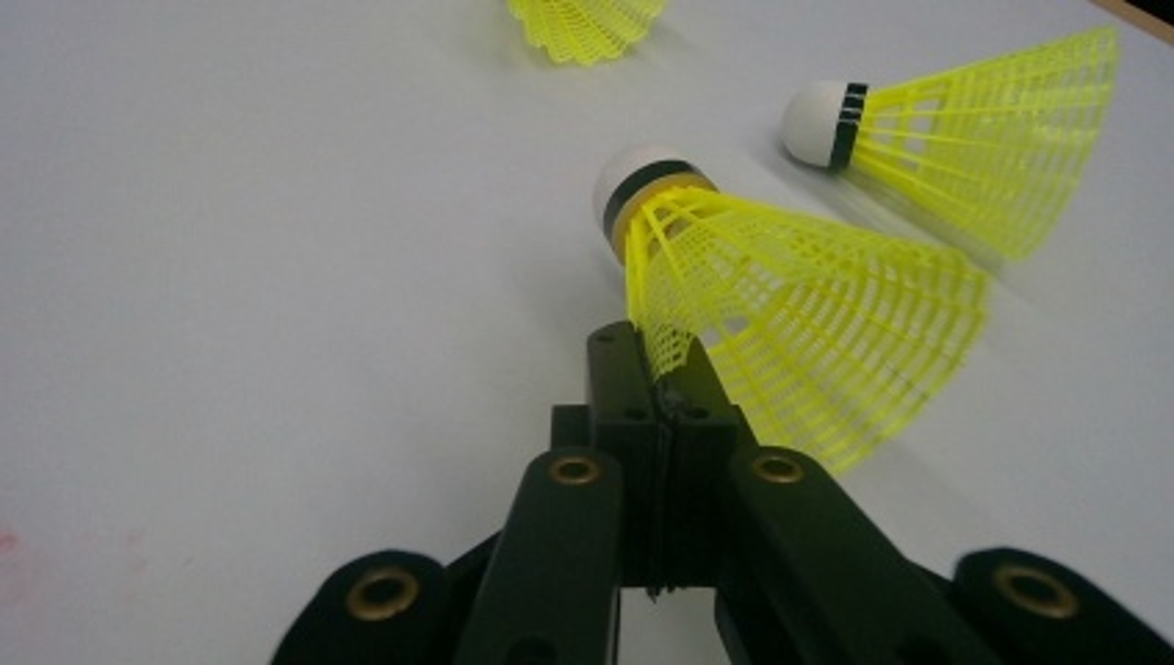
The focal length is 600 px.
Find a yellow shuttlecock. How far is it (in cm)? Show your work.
Pixel: (973, 137)
Edges: (946, 72), (979, 243)
Span in the image = √((979 − 946)² + (243 − 72)²) = 174 px
Real span ≈ 5.2 cm
Distance from the camera = focal length × real span / span in the image = 600 × 5.2 / 174 = 17.9 cm
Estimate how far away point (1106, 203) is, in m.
0.221
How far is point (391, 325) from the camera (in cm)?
14.9
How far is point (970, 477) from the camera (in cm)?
14.9
